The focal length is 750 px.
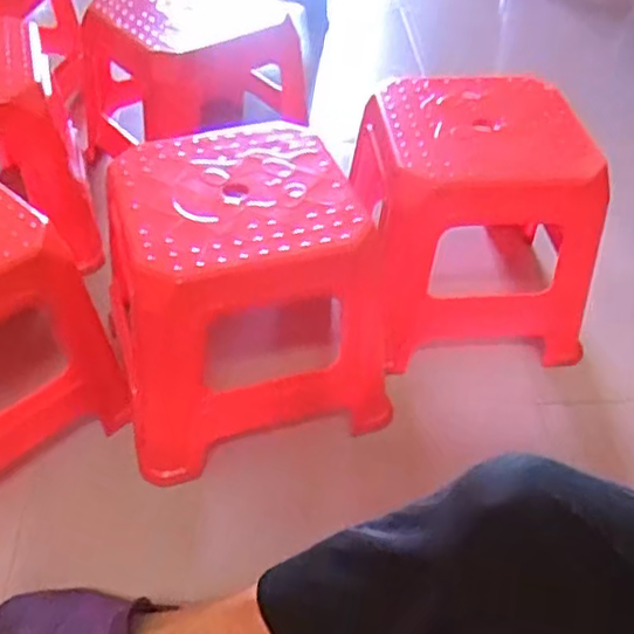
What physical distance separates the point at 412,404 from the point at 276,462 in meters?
0.187

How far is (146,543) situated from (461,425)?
0.416 metres

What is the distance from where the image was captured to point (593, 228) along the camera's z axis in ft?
2.846

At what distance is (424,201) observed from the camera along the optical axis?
83.9 cm

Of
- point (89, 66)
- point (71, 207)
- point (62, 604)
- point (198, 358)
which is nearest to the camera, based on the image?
point (62, 604)

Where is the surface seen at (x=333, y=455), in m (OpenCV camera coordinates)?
(0.021, 0.174, 0.945)

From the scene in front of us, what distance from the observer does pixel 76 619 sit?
0.656m

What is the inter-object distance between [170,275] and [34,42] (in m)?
0.526

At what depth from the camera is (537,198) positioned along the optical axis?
833 millimetres

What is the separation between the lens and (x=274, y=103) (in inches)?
50.48

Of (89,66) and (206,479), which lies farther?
(89,66)

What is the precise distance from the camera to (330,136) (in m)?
2.040

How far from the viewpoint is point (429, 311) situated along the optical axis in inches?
35.97

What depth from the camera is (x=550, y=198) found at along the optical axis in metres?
0.835

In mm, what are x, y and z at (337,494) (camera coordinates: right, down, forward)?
(26, 221, 943)

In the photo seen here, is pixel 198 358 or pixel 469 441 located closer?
pixel 198 358

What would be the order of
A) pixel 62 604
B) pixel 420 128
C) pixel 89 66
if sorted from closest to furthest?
pixel 62 604, pixel 420 128, pixel 89 66

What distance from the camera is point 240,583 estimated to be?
0.903 m

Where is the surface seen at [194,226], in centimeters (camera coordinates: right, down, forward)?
(-12.1, -9.0, 74.0)

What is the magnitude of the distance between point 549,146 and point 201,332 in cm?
46.0

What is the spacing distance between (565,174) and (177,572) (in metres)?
0.640

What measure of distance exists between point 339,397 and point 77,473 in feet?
1.047

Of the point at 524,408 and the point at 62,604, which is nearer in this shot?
the point at 62,604
